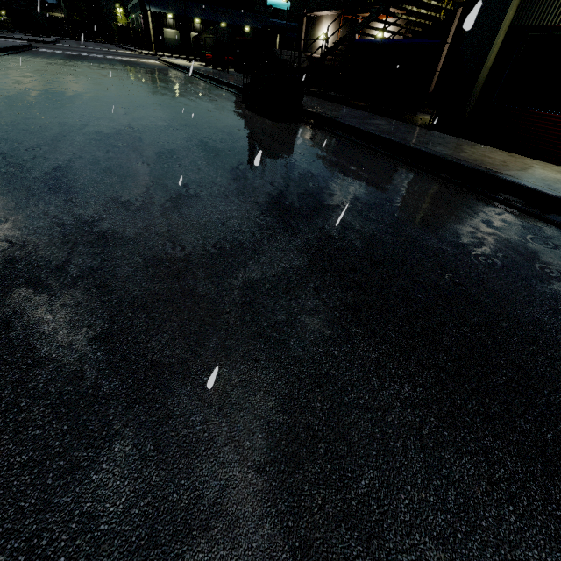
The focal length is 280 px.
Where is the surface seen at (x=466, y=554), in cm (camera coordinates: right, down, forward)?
(76, 112, 115)

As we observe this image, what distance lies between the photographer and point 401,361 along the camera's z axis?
1884 mm

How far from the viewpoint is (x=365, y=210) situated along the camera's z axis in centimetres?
385

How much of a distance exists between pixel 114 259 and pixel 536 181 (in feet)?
22.0

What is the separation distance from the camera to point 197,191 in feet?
12.4

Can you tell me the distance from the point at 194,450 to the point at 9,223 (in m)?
2.94

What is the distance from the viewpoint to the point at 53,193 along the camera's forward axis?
331cm

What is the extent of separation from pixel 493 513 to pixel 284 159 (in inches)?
213

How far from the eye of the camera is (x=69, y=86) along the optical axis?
32.8ft

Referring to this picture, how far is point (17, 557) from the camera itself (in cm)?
101

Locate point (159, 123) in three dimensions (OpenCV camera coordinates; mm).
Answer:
(-2950, -3824, 6816)

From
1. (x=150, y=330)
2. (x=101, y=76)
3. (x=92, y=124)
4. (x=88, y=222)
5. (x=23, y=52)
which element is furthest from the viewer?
(x=23, y=52)

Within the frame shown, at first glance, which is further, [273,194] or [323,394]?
[273,194]

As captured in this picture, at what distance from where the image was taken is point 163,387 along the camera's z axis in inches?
61.8

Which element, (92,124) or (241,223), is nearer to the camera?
(241,223)

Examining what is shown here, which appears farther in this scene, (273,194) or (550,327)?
(273,194)

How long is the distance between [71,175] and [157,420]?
383cm

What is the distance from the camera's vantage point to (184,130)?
651 cm

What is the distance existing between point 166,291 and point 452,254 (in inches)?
117

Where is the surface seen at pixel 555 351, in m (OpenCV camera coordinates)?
(2.06, 0.53, 2.11)

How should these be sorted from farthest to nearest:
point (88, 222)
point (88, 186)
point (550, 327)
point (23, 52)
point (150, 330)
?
point (23, 52) → point (88, 186) → point (88, 222) → point (550, 327) → point (150, 330)

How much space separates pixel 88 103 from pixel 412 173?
8.75m

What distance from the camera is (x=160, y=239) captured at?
2.76 m
